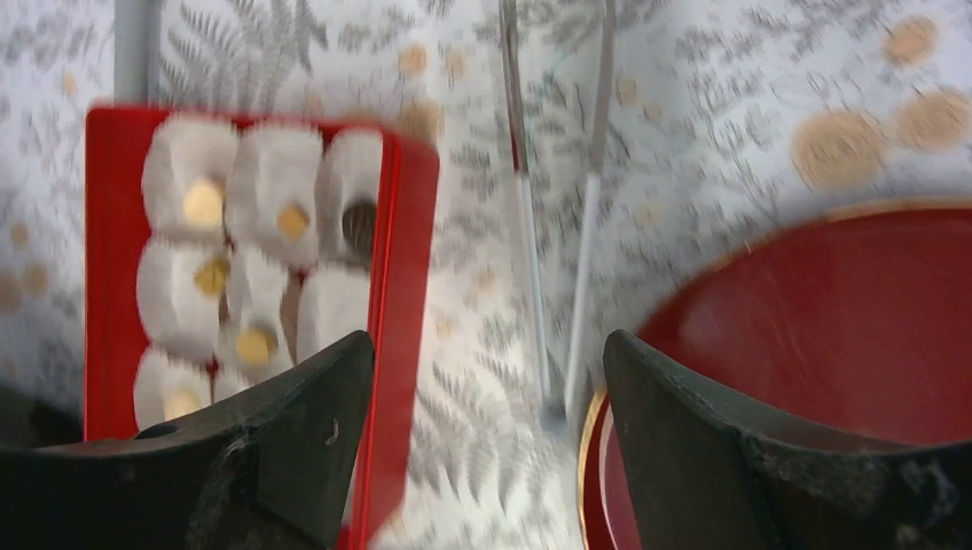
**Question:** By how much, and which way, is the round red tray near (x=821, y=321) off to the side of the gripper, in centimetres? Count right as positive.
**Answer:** +16.9

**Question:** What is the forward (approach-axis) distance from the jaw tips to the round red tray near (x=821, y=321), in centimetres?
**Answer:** 6.3

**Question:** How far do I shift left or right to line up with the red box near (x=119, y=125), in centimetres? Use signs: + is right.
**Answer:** -22.5

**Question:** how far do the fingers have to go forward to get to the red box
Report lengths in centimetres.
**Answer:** 18.2

